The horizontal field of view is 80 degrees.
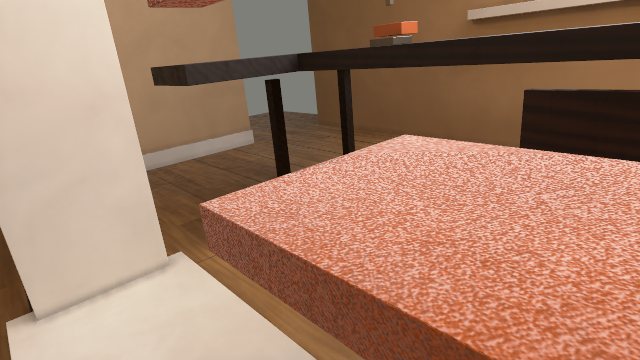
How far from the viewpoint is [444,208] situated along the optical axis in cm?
48.5

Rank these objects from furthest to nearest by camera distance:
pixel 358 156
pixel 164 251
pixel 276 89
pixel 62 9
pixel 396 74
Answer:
pixel 396 74 > pixel 276 89 > pixel 164 251 > pixel 62 9 > pixel 358 156

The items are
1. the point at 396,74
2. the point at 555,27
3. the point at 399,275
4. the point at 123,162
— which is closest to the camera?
the point at 399,275

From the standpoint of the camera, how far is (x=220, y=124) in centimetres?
341.9

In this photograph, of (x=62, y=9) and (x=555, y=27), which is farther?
(x=555, y=27)

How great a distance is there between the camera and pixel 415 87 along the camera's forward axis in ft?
10.492

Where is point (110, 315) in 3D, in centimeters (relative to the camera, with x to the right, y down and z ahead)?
(-68.3, 44.2, 123.9)

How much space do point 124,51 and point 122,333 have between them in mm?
2332

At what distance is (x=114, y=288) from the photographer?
54.65 inches

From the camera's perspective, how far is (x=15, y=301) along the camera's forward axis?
142.1cm

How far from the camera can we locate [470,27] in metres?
2.722

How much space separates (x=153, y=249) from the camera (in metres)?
1.458

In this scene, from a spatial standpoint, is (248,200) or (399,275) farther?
(248,200)

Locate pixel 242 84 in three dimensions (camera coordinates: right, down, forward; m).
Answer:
(-0.712, -0.878, 3.491)

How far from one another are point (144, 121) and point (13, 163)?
1958 mm

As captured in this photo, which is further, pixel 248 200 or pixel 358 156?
pixel 358 156

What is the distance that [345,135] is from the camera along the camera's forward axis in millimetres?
2504

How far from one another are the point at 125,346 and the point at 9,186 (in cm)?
58.9

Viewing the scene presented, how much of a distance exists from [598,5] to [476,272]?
8.368 ft

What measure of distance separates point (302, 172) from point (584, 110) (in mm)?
781

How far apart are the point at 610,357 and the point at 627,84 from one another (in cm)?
255.5

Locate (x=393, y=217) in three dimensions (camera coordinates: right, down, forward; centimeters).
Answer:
(9.1, 4.7, 47.3)

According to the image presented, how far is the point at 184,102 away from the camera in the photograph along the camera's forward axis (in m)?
3.167
